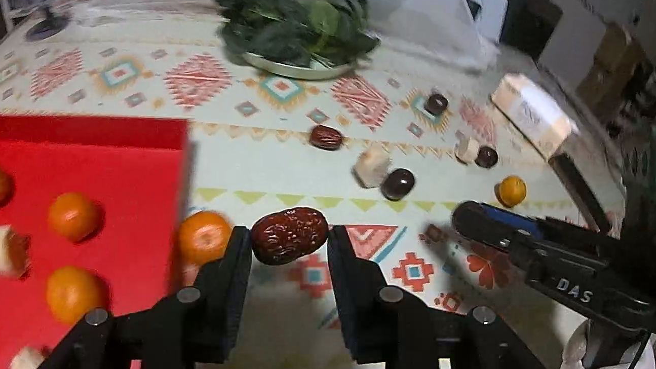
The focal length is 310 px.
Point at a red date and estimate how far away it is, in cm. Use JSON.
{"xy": [291, 234], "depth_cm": 12.5}
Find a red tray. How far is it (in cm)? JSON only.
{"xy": [127, 163], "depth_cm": 22.5}
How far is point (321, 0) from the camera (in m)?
0.348
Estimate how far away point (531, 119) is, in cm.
35.9
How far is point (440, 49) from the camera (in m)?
0.450
